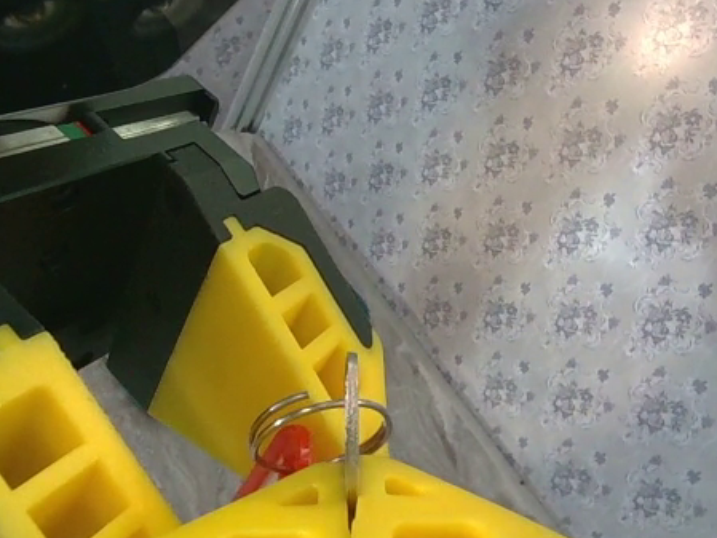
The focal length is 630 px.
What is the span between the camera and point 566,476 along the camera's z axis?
66.9 centimetres

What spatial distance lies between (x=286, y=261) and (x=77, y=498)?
5.9cm

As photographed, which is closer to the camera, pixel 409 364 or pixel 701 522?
pixel 701 522

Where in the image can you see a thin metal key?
(352,396)

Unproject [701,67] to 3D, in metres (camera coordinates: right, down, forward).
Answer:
(0.293, -0.172, 0.533)

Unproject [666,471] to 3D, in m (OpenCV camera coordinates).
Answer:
(0.291, 0.192, 0.597)

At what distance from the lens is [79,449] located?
8.2 cm

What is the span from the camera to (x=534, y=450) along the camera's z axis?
693 mm

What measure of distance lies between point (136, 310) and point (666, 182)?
0.544 metres

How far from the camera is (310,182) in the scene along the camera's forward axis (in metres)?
0.891

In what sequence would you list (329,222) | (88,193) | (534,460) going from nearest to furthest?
1. (88,193)
2. (534,460)
3. (329,222)

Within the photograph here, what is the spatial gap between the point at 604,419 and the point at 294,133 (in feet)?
1.819

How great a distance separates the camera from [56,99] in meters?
0.107

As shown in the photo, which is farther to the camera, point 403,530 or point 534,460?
point 534,460

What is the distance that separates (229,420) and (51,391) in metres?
0.054

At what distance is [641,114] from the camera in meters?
0.572

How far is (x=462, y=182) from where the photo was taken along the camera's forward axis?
0.715 meters

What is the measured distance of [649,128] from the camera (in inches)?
22.41
